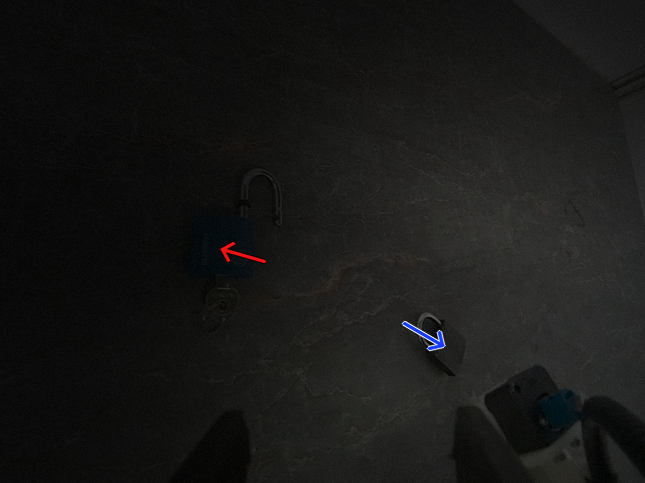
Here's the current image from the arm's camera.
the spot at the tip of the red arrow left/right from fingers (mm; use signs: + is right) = -70
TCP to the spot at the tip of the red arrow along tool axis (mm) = 138
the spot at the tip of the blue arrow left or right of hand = right
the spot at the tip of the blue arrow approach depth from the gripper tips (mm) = 175
